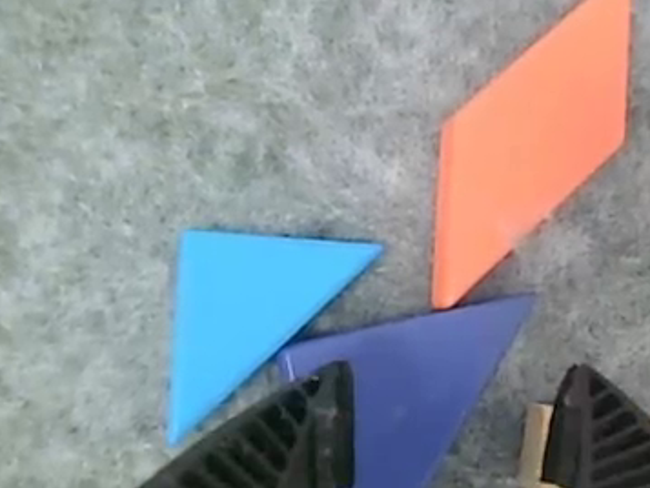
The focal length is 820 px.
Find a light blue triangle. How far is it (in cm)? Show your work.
Position in the image: (235, 314)
Endpoints: (178, 241), (278, 349)
Size in the image = √((278 - 178)² + (349 - 241)²) = 147 px
Actual size ≈ 2.4 cm
Depth = focal length × actual size / size in the image = 820 × 2.4 / 147 = 13.4 cm
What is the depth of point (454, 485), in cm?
15.3
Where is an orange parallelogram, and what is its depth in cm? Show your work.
Position in the image: (532, 139)
Endpoints: (483, 86), (578, 187)
Size in the image = √((578 - 483)² + (187 - 86)²) = 139 px
Actual size ≈ 2.6 cm
Depth = focal length × actual size / size in the image = 820 × 2.6 / 139 = 15.3 cm
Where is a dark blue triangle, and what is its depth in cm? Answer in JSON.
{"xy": [399, 403], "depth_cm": 14.3}
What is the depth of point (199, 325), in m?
0.134
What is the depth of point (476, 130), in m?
0.152
